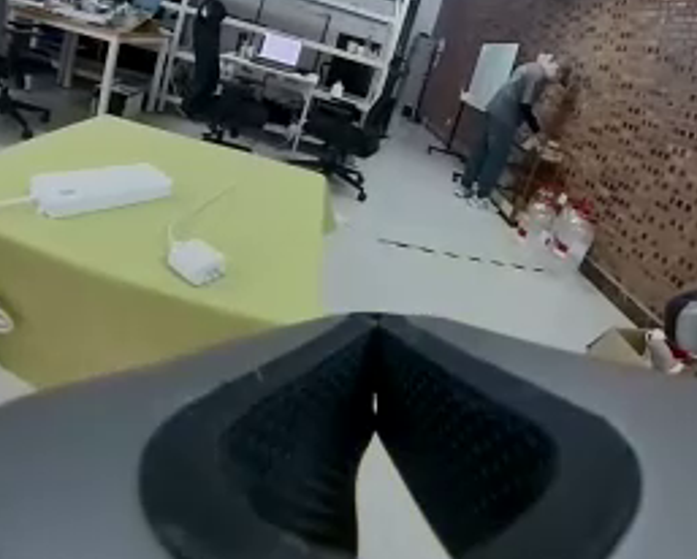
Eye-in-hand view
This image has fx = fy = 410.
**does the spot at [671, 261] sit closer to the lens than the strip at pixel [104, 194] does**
no

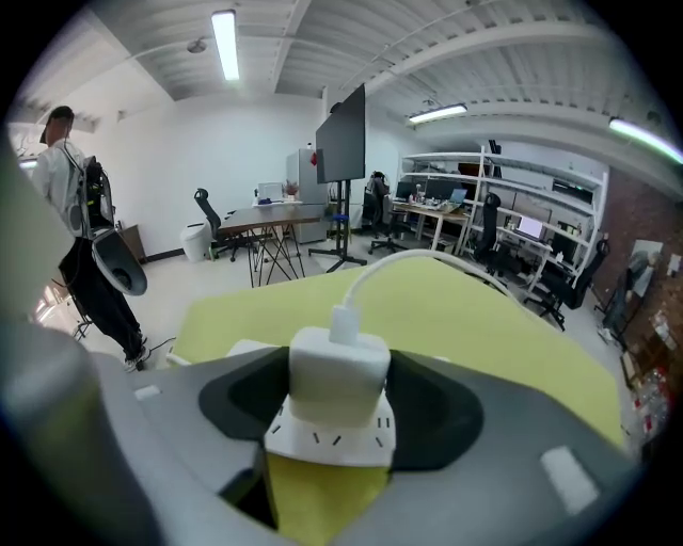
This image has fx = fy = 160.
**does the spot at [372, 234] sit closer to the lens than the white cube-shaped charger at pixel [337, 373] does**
no

